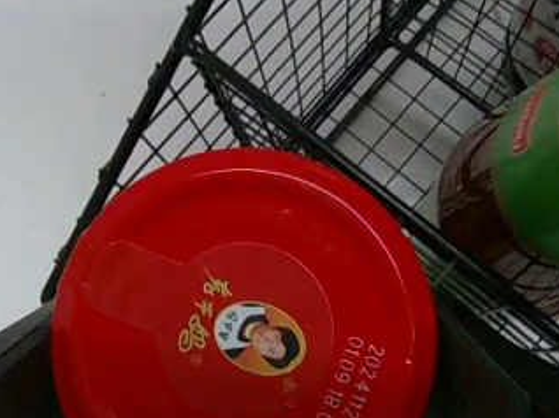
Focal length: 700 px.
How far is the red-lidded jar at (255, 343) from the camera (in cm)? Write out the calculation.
Actual size ≈ 6.3 cm
Opposite edges: (53, 343), (435, 343)
Size in the image = 435 - 53 = 382 px
Distance from the camera = focal length × actual size / size in the image = 700 × 6.3 / 382 = 11.5 cm
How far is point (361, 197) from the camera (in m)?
0.118
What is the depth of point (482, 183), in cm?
13.1
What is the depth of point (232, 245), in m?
0.117
